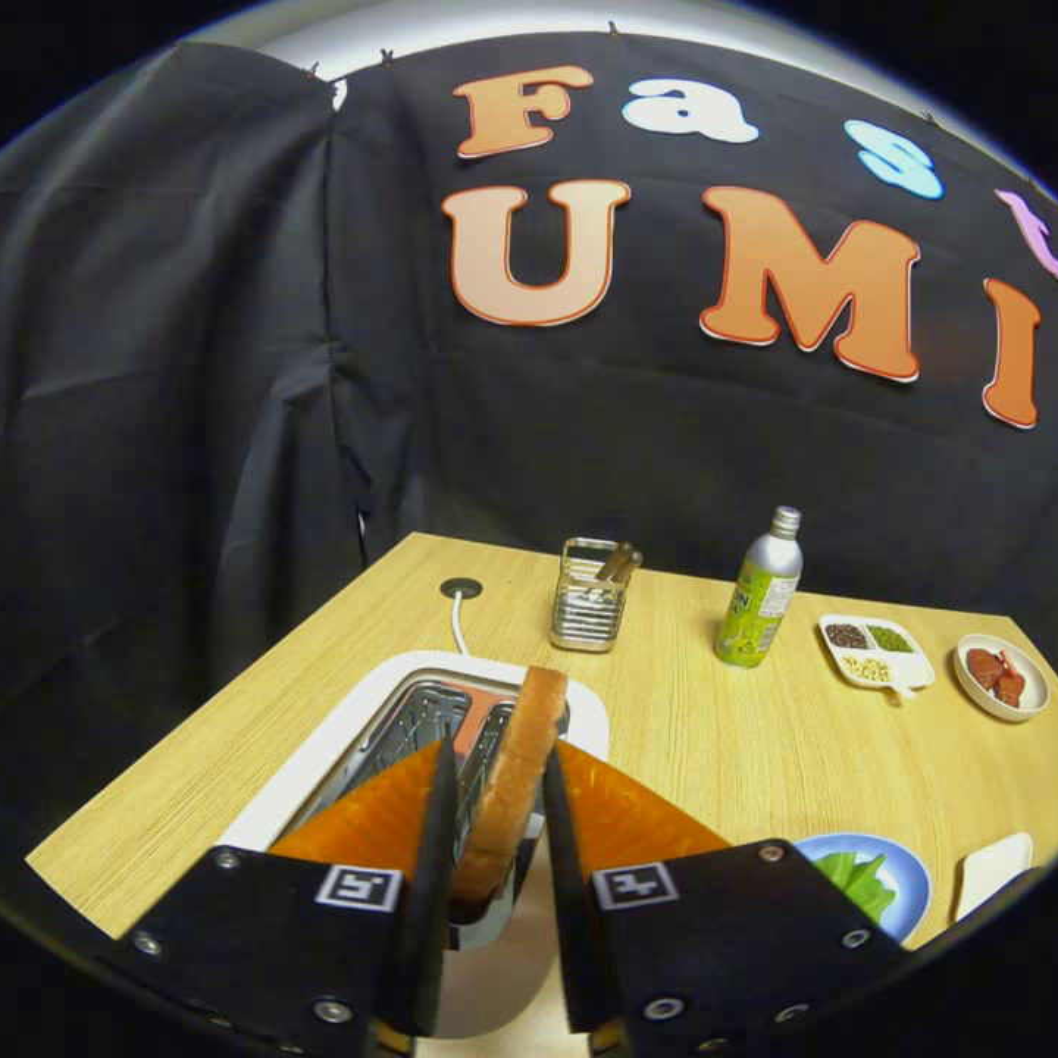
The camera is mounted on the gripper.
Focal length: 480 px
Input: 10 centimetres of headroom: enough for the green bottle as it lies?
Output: no
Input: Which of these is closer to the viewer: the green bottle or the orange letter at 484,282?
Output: the green bottle
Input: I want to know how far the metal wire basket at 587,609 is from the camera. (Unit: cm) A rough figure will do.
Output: 50 centimetres
